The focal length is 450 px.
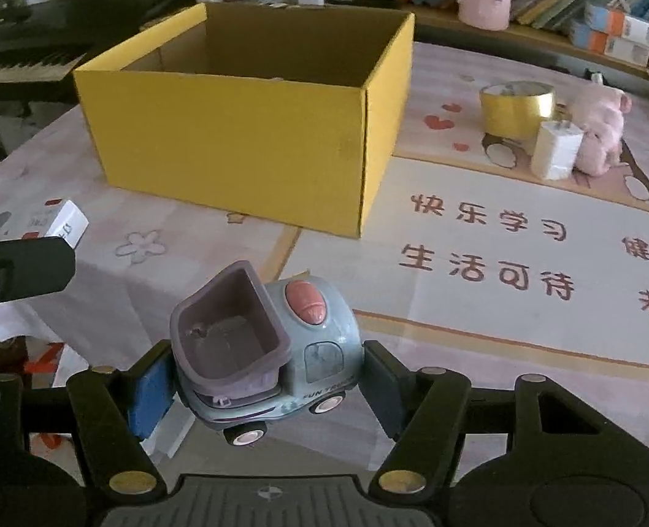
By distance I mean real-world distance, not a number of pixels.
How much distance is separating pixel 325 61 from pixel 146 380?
1.400 ft

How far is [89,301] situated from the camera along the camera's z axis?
352 millimetres

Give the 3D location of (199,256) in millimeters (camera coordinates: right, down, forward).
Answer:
(-90, -5, 322)

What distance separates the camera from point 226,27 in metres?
0.454

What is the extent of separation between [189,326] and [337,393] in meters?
0.045

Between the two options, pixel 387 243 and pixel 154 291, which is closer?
pixel 154 291

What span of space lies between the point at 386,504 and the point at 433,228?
1.005ft

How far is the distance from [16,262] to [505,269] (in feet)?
0.993

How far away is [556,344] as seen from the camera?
0.270 meters

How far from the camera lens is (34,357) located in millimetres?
892

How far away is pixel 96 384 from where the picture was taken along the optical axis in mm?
84

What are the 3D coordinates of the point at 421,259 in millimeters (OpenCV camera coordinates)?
(70, -2, 323)

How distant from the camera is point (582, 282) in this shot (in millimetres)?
308

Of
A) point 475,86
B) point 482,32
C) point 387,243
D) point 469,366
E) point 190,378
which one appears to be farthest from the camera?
point 482,32

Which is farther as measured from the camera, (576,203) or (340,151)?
(576,203)

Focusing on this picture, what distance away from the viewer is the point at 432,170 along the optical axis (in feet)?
1.321

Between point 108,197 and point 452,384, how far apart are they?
14.33 inches

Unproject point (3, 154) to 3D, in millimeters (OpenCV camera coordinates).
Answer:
(-1146, -388, 1323)

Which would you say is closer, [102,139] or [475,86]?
[102,139]

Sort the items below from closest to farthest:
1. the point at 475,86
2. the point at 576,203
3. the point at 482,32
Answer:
the point at 576,203 < the point at 475,86 < the point at 482,32

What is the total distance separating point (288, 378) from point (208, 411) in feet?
0.075

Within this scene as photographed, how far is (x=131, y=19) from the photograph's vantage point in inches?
26.66

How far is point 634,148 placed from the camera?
1.514ft
